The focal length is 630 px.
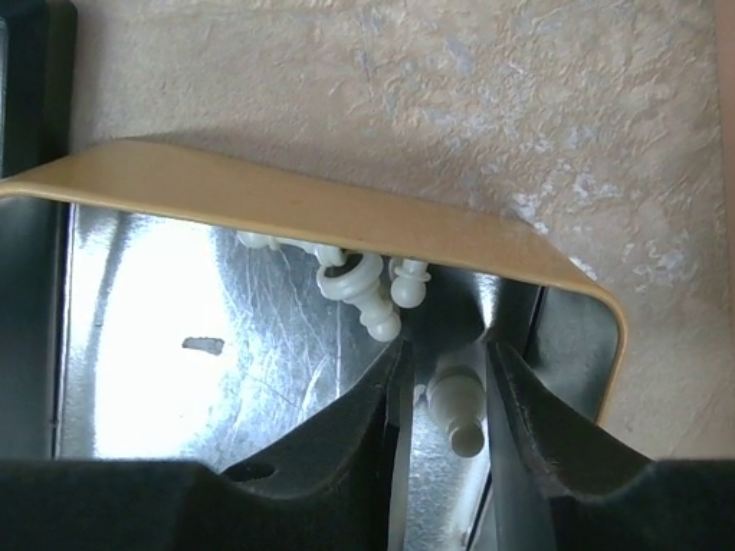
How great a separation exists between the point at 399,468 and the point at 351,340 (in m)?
0.06

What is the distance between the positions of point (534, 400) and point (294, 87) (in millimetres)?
89

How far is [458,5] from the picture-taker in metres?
0.14

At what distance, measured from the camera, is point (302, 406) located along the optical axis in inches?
6.59

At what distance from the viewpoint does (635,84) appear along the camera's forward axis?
0.482ft

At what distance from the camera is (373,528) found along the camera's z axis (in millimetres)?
80

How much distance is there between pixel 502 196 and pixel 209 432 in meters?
0.10

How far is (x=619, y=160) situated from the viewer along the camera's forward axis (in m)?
0.15

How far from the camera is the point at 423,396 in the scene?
16.7 cm

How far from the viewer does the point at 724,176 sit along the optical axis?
15.5 cm

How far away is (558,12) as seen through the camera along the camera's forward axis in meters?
0.14

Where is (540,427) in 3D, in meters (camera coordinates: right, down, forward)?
(0.025, 0.022, 0.088)

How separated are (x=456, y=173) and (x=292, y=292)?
0.163 ft

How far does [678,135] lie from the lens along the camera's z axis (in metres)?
0.15

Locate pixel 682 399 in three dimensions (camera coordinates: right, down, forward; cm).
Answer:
(9.4, 3.7, 17.5)

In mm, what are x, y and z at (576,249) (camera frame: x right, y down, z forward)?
(55, -7, 159)

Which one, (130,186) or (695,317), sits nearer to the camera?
(130,186)

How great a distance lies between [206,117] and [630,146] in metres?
0.10

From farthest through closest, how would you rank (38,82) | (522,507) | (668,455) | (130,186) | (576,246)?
(668,455) → (576,246) → (38,82) → (130,186) → (522,507)

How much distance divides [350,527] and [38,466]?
0.119 feet

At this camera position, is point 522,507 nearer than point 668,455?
Yes

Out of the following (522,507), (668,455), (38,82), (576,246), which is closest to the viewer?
(522,507)

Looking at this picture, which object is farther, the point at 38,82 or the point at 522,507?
the point at 38,82
